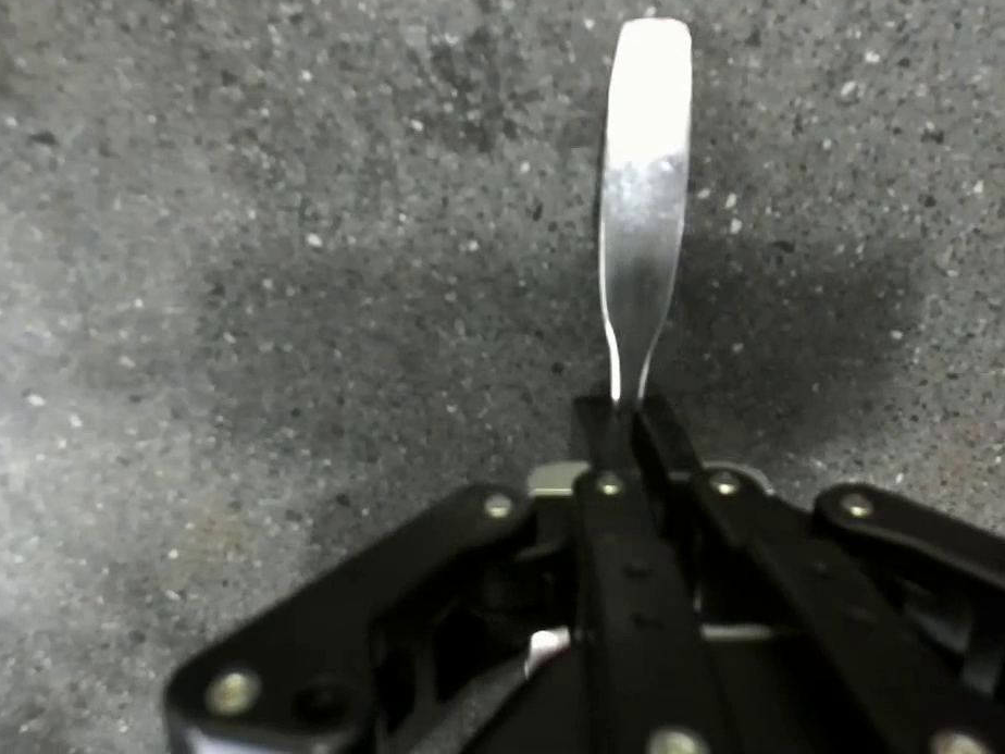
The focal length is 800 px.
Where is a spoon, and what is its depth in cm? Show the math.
Location: (645, 188)
Edges: (629, 403), (653, 18)
Apparent size = √((653 - 629)² + (403 - 18)²) = 386 px
True size ≈ 7.5 cm
Distance = focal length · true size / apparent size = 800 · 7.5 / 386 = 15.5 cm
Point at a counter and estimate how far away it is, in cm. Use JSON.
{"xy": [97, 350], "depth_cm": 17.5}
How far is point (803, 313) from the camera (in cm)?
16.5
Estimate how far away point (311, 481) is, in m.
0.185
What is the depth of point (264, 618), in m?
0.096
